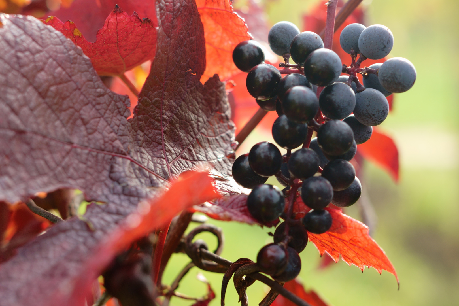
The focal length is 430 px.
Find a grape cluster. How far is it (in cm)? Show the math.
Location: (307, 116)
Opposite edges: (269, 274), (346, 26)
Span in the image = sqrt((346 - 269)^2 + (274 - 26)^2) = 260 px
Physical span ≈ 7.1 cm
Distance from the camera = focal length * physical span / span in the image = 430 * 7.1 / 260 = 11.7 cm
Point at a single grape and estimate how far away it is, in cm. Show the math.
Location: (397, 74)
Opposite edges: (378, 74), (415, 74)
Span in the image = 415 - 378 = 37 px
Physical span ≈ 1.0 cm
Distance from the camera = focal length * physical span / span in the image = 430 * 1.0 / 37 = 11.6 cm
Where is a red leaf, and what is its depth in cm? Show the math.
Location: (114, 42)
Opposite edges: (43, 21), (155, 45)
Span in the image = sqrt((155 - 43)^2 + (45 - 21)^2) = 115 px
Physical span ≈ 3.6 cm
Distance from the camera = focal length * physical span / span in the image = 430 * 3.6 / 115 = 13.5 cm
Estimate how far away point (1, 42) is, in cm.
9.9
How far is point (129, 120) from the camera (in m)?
0.12
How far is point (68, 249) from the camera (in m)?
0.09
